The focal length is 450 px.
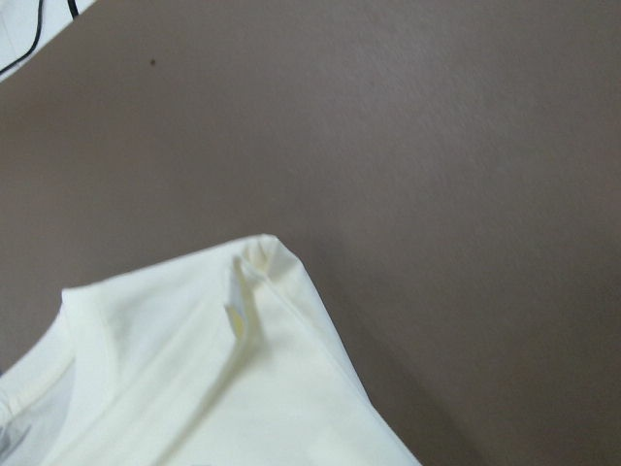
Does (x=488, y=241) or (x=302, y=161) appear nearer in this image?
(x=488, y=241)

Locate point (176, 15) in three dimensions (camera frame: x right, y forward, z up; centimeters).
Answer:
(-8.7, 28.7, 13.8)

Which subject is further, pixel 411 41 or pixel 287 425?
pixel 411 41

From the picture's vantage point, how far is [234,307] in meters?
0.227

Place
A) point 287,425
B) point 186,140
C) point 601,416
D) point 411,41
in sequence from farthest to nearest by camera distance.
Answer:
point 186,140
point 411,41
point 287,425
point 601,416

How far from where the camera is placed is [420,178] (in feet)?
0.703

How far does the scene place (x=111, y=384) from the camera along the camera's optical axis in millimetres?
248

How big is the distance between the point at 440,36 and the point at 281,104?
0.088 metres

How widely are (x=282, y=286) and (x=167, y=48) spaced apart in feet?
0.576

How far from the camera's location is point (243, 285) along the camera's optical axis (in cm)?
22.6

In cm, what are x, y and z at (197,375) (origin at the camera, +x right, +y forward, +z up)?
(-5.8, 23.0, -7.3)

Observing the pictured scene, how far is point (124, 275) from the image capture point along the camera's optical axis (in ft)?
0.846

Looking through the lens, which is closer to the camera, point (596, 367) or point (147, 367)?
point (596, 367)

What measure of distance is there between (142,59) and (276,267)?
17.2 cm

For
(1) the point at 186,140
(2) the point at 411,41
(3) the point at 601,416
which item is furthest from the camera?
(1) the point at 186,140

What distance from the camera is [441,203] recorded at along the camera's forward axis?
0.685 feet

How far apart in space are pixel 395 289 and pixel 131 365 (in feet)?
0.491

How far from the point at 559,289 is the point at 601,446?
6.0 centimetres

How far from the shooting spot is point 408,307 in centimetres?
20.5

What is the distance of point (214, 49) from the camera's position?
0.271 metres

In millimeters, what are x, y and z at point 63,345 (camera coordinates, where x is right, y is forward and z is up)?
(-146, 264, -67)

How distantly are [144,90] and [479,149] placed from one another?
205mm

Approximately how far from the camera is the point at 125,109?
11.23 inches
